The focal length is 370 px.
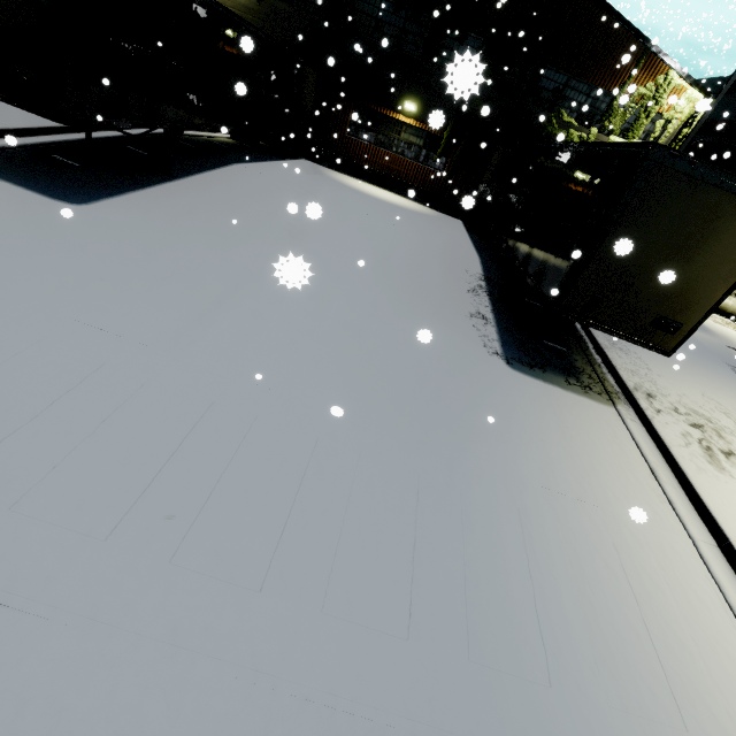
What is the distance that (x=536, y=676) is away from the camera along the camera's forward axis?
342 centimetres

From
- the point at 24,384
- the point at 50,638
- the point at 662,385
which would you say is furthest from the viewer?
the point at 662,385

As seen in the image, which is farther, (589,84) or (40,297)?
(589,84)

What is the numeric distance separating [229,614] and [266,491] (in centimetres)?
116

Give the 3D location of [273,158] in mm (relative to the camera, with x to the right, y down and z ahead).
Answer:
(-4314, -9544, 16734)

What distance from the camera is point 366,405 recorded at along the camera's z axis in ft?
18.1

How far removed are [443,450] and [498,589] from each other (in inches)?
71.8

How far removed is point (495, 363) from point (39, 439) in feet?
23.7

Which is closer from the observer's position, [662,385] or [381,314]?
[381,314]

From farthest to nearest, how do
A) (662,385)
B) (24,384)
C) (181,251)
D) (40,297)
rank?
(662,385) → (181,251) → (40,297) → (24,384)

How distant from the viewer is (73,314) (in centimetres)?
507

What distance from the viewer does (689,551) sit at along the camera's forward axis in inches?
208

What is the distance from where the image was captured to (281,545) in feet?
11.8

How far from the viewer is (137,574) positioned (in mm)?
3068

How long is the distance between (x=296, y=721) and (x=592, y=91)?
918 inches

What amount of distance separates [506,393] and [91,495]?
20.8 feet

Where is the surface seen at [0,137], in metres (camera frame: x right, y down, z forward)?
(-8.42, -5.28, 8.43)

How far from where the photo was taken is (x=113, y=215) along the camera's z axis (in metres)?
7.49

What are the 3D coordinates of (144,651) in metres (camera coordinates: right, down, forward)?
(-1.66, 2.10, 2.73)

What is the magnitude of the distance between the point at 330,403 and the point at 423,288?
5441 millimetres

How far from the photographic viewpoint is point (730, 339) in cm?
1532

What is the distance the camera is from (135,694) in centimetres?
255

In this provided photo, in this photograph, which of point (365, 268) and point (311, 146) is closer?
point (365, 268)
